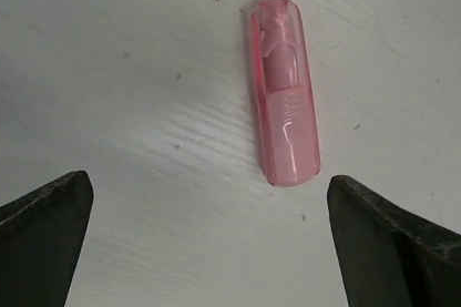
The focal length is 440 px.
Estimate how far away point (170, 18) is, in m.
0.17
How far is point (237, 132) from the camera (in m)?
0.20
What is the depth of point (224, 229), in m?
0.22
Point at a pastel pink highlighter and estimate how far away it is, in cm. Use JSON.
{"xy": [282, 73], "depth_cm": 17.9}
